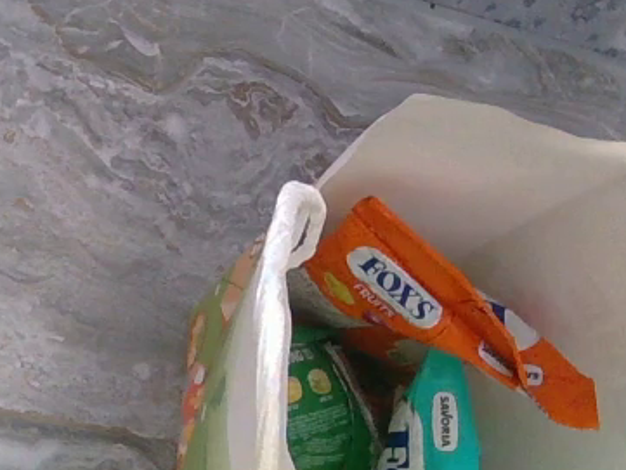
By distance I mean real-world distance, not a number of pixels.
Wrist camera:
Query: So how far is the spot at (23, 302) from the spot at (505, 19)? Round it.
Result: 51cm
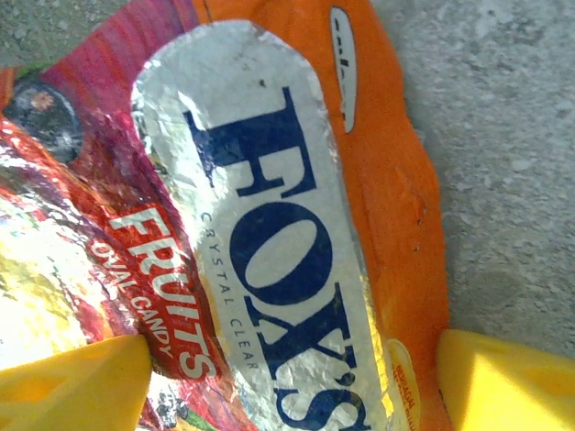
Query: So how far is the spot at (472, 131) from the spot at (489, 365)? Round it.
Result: 5cm
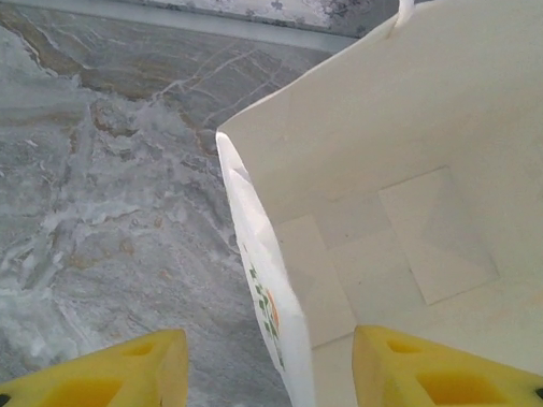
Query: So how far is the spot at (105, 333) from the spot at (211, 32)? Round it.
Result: 30cm
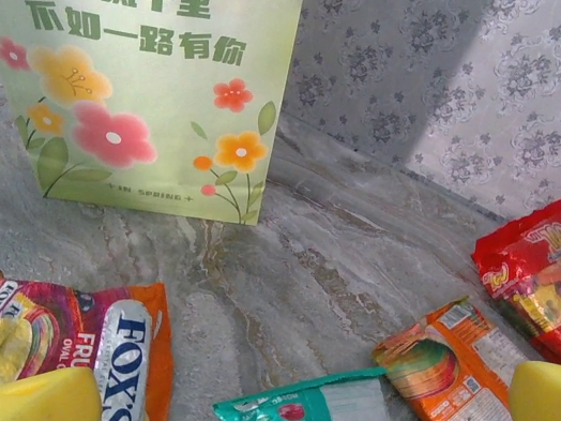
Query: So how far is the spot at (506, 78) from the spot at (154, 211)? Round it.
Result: 40cm
